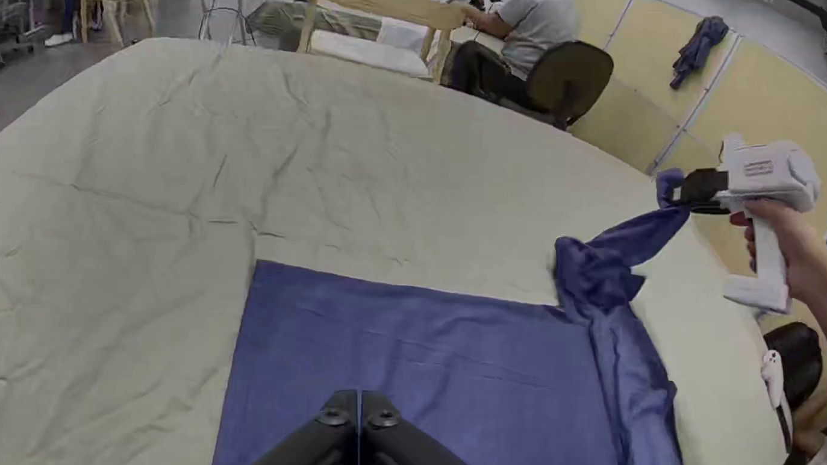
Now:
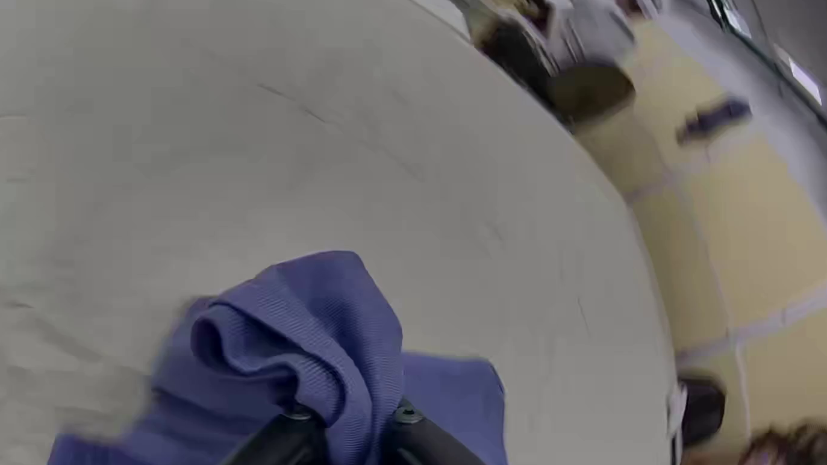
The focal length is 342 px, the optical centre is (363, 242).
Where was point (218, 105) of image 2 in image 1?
[176, 254]
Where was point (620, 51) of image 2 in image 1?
[579, 25]
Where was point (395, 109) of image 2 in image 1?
[370, 189]
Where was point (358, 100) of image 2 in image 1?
[326, 194]
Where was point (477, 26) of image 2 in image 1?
[437, 62]
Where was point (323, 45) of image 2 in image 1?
[277, 147]
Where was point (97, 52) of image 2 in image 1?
[52, 229]
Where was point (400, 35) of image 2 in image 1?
[359, 104]
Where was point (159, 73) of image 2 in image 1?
[113, 236]
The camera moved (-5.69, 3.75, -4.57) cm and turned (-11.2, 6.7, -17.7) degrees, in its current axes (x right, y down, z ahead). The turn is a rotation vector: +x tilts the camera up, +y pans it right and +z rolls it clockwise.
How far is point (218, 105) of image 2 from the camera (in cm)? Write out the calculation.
In image 1: (176, 254)
Lens distortion: too large to triangulate
Estimated depth: about 33.5 cm
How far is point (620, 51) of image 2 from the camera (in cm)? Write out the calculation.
In image 1: (579, 25)
Lens distortion: too large to triangulate
Estimated depth: about 115.5 cm
